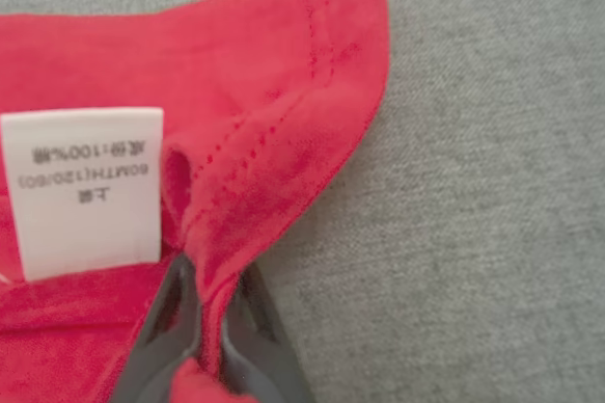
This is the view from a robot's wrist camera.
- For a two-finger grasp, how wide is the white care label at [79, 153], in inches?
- 1.0in.
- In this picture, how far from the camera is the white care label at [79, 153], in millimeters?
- 90mm.
